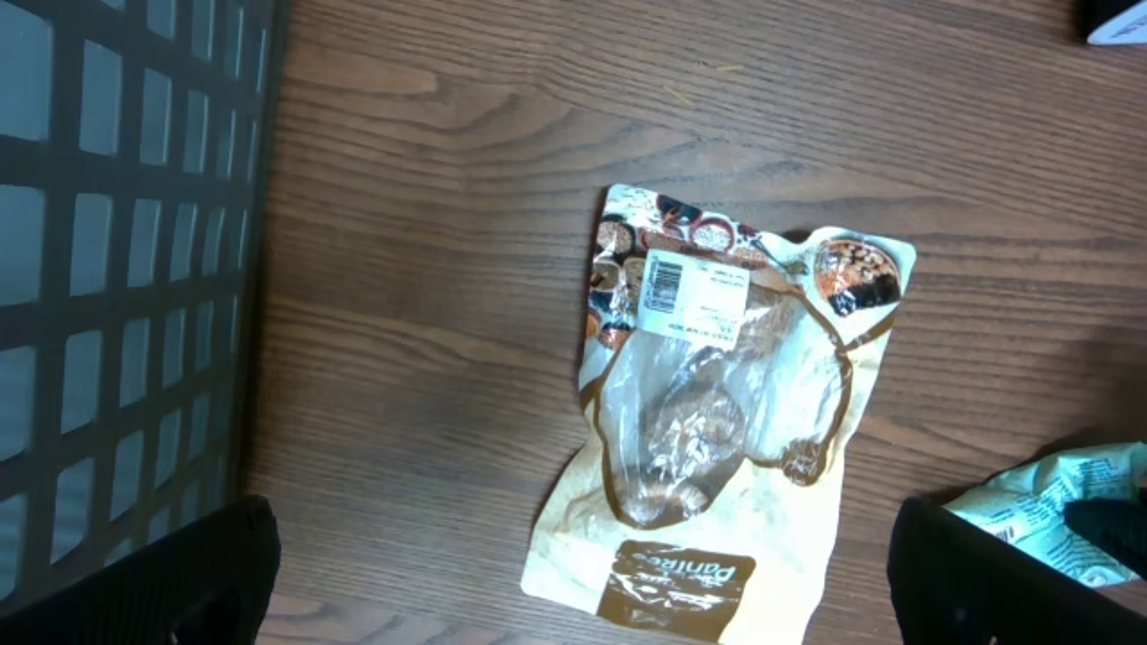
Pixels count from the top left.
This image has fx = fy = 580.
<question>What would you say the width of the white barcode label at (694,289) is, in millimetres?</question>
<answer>I'd put it at 48mm.</answer>
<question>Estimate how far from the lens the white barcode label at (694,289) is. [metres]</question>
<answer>Estimated at 0.274m.</answer>
